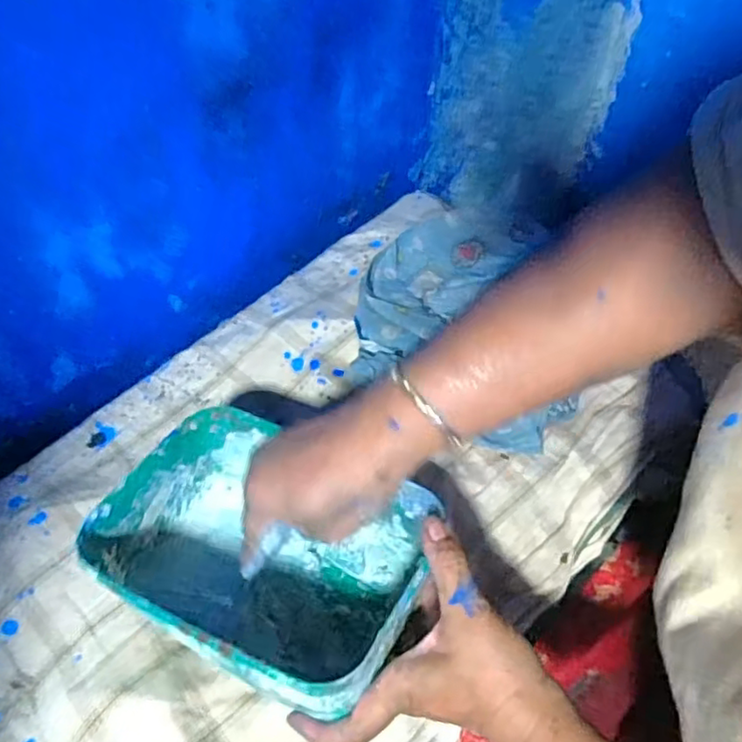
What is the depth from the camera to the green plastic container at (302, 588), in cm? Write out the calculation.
Edges: (114, 488), (402, 633)
Real span across the line of sight ≈ 21.6 cm
Apparent span = √((402 − 114)² + (633 − 488)²) = 322 px
Focal length ≈ 630 px
Depth = focal length × real span / apparent span = 630 × 21.6 / 322 = 42.3 cm
